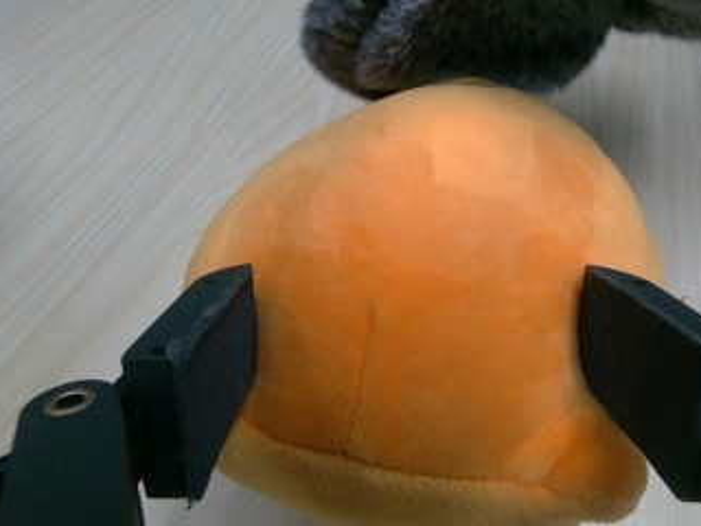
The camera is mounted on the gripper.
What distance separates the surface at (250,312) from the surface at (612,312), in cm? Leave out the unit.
6.4

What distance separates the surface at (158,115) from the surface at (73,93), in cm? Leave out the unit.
7.3

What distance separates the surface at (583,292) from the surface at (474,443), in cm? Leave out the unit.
3.4

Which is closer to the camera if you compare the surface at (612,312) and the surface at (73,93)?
surface at (612,312)

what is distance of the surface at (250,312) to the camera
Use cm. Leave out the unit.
9.0

